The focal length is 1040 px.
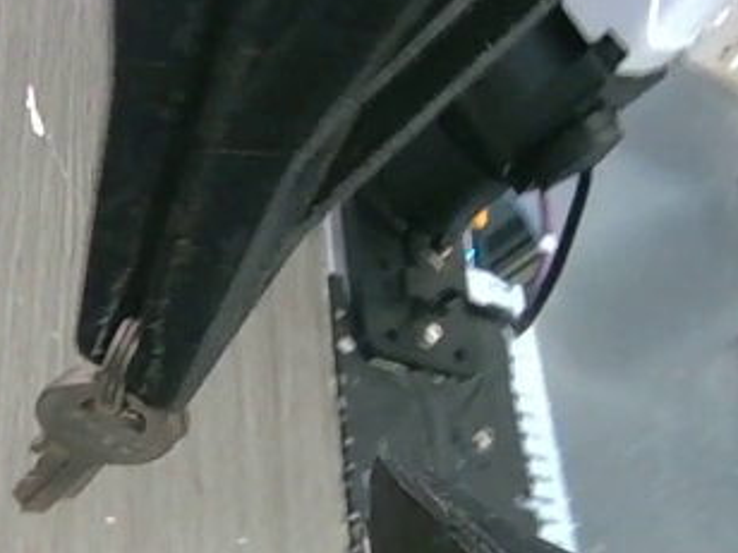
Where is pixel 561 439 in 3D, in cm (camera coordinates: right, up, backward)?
(9.3, -8.2, -54.3)

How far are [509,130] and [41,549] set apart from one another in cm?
26.1

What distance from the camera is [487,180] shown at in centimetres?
50.6

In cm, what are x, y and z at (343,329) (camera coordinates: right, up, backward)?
(-1.3, -2.5, -49.1)

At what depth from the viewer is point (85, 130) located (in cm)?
45.7

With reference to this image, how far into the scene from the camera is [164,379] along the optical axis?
118 mm

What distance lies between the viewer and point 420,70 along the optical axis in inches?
5.26

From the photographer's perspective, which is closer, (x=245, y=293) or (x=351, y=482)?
(x=245, y=293)

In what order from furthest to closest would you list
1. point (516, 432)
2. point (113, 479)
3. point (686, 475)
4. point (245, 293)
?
1. point (686, 475)
2. point (516, 432)
3. point (113, 479)
4. point (245, 293)

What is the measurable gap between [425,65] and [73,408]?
0.061m

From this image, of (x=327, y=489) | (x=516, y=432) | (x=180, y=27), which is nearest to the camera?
(x=180, y=27)

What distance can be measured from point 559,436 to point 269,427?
0.571 ft

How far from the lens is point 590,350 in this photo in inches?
23.53

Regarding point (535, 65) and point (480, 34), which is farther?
point (535, 65)

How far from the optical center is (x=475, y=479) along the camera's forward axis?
0.490m

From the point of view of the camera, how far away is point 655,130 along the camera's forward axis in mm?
773

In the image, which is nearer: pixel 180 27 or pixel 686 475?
pixel 180 27

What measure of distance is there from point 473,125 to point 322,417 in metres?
0.145

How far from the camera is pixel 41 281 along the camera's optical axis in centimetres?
40.1

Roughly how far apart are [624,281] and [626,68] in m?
0.234

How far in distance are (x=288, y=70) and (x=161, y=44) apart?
0.013 metres

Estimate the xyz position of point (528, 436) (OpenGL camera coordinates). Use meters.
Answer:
(0.075, -0.079, -0.529)

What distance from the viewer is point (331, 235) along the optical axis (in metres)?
0.520
